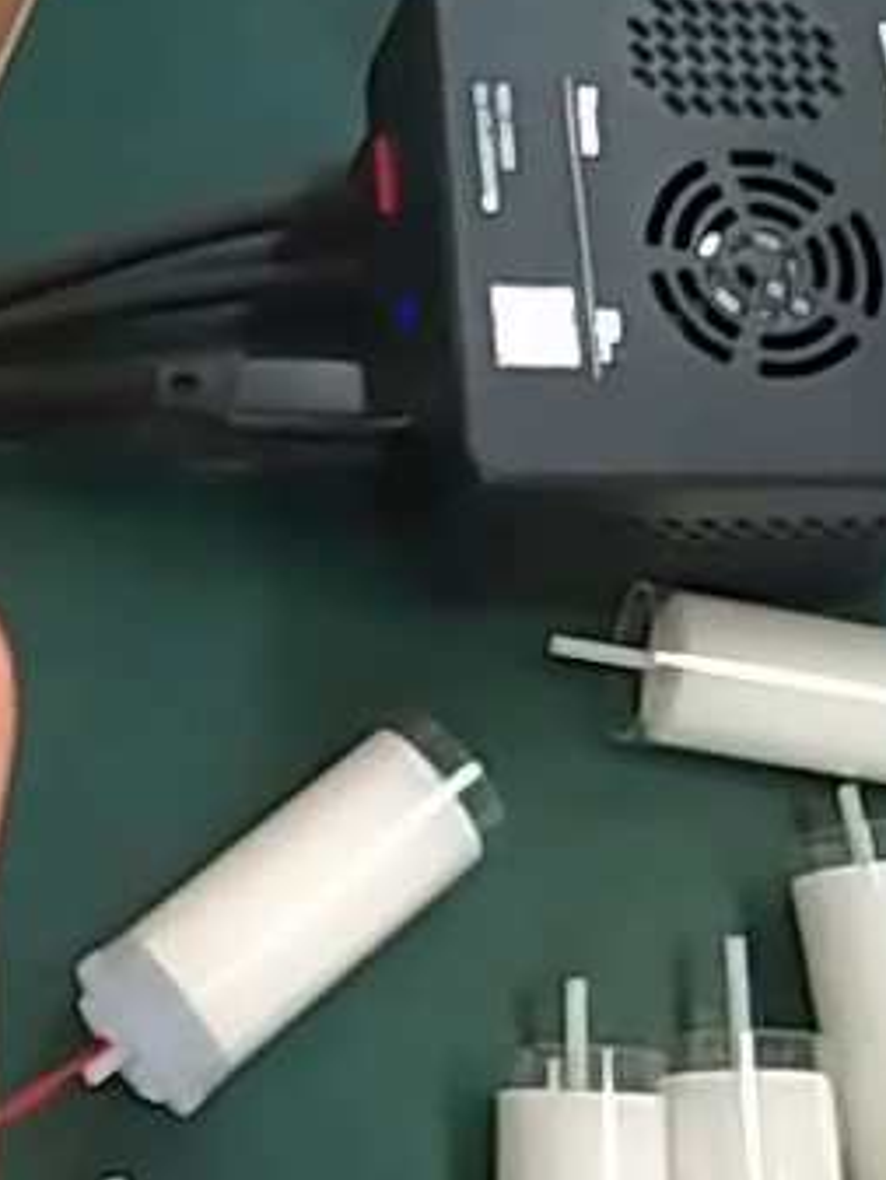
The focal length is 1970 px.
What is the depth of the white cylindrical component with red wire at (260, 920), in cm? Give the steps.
Edges: (89, 1083), (465, 752)
True size ≈ 6.0 cm
Apparent size = sqrt((465 - 89)^2 + (1083 - 752)^2) = 501 px
Distance = focal length * true size / apparent size = 1970 * 6.0 / 501 = 23.6 cm
